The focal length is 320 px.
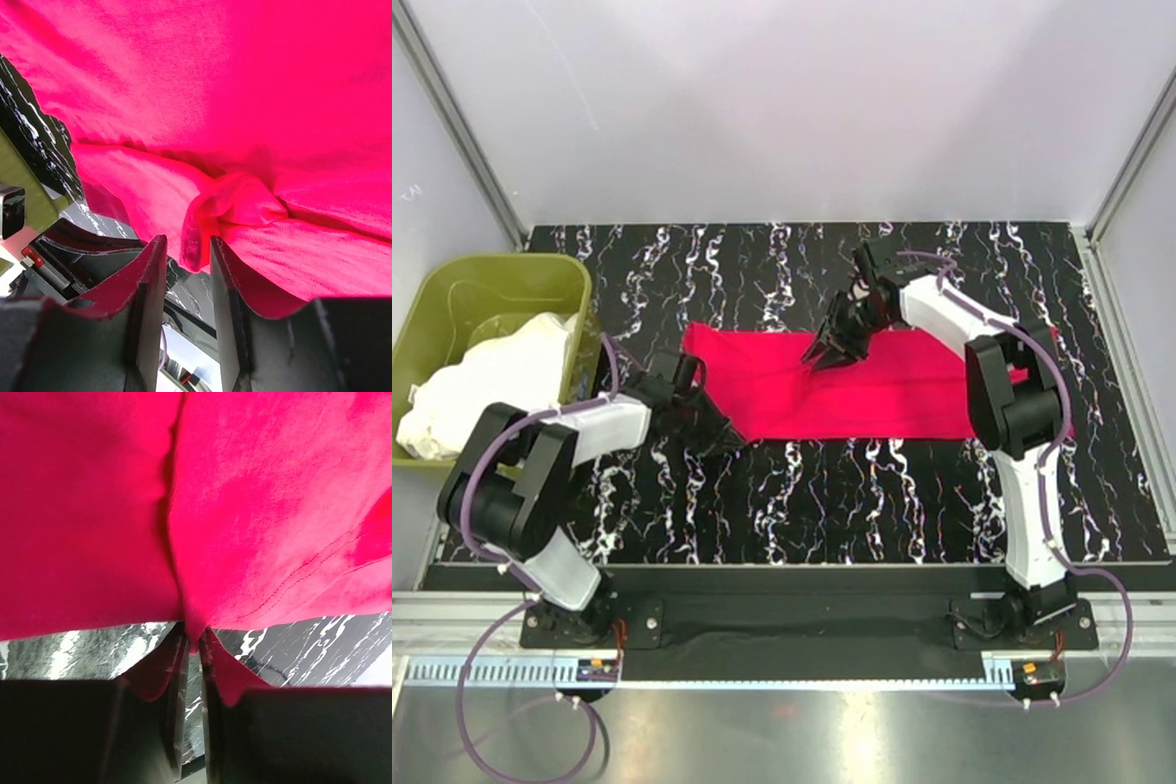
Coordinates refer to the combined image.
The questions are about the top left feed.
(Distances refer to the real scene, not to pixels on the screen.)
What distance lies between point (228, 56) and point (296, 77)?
0.029 metres

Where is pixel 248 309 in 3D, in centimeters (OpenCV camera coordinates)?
(1.1, 2.3, 6.6)

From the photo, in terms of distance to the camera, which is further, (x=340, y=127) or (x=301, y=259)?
(x=301, y=259)

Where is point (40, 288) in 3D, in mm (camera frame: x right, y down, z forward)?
(-137, 82, 277)

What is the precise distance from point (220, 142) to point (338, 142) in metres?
0.059

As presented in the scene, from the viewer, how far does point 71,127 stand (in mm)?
273

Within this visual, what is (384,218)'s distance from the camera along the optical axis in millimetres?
132

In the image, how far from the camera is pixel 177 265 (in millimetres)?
367

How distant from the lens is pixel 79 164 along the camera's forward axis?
29.0 centimetres

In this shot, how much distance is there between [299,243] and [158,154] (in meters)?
0.101

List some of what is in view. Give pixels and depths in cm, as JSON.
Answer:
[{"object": "red shirt", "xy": [294, 106], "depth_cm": 12.5}]

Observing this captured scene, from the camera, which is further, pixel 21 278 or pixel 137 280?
pixel 21 278

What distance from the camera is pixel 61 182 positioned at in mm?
464

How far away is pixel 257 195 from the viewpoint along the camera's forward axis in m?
0.165

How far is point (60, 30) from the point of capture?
0.181 meters

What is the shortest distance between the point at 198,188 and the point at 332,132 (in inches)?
3.20

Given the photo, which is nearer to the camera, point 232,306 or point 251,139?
point 232,306

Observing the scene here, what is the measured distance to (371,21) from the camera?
91 mm
